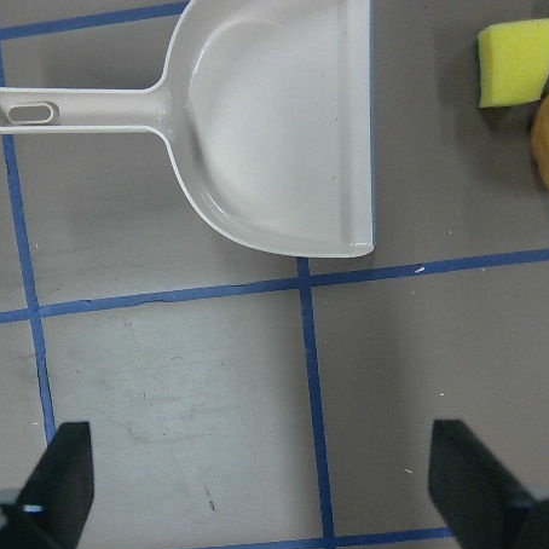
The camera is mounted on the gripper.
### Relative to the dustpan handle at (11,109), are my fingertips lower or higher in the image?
lower

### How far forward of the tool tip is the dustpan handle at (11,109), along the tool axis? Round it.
about 10 in

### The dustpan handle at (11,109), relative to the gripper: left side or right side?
left

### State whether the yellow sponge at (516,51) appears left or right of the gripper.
right

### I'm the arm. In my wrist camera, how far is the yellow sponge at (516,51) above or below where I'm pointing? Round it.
up 6 in

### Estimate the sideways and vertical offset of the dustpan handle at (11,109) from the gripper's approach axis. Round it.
left 6 in / up 4 in

